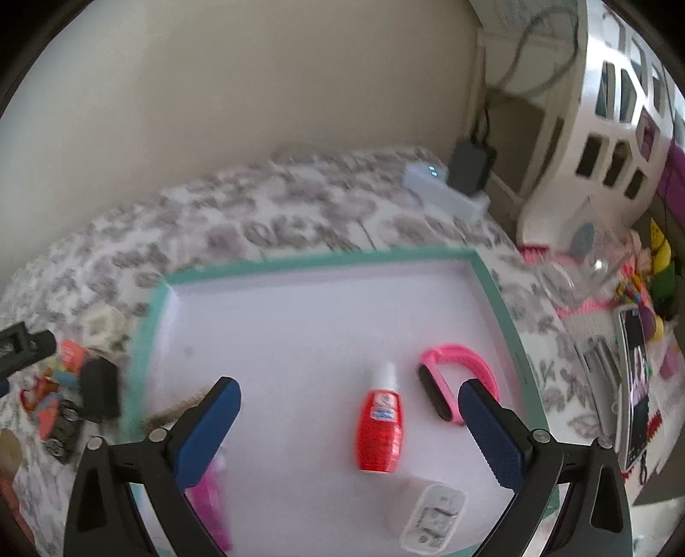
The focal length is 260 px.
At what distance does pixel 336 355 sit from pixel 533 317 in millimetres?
194

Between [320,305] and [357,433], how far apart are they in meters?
0.11

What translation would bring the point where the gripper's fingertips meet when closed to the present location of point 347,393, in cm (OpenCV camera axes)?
(-0.1, 2.7, 4.7)

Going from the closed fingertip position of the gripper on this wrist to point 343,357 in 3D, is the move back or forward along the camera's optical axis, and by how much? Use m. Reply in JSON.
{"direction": "forward", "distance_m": 0.063}

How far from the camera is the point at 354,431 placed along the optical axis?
16.0cm

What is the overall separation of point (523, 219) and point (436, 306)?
19.0cm

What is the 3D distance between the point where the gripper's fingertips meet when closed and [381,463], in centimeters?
6.0

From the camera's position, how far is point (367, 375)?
7.22 inches

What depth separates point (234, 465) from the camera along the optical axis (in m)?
0.14

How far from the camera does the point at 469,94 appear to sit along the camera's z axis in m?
0.35

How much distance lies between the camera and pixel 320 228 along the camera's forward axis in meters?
0.28

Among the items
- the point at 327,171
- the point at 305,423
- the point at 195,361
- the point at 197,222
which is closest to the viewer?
the point at 305,423

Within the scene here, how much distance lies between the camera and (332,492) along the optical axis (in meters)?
0.14

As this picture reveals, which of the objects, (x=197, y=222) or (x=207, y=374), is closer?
(x=207, y=374)

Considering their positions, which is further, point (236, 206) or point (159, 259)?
point (236, 206)

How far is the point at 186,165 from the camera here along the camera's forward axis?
371 mm

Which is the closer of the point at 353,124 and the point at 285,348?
the point at 285,348

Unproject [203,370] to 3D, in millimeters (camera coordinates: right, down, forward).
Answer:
(-114, 54, 182)

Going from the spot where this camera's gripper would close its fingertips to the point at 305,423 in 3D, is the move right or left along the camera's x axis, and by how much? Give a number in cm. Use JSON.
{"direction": "left", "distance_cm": 2.9}

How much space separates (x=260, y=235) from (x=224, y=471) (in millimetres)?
232

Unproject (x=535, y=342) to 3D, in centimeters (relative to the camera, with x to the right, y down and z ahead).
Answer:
(17.5, 3.7, 19.7)

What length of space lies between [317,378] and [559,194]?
0.34 metres

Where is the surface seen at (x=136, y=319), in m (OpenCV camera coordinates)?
(-0.220, 0.018, 0.210)

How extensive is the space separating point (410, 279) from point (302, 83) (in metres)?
0.37

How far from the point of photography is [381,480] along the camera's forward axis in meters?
0.14

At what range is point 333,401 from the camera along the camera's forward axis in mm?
172

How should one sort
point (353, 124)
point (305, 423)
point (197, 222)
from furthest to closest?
point (353, 124)
point (197, 222)
point (305, 423)
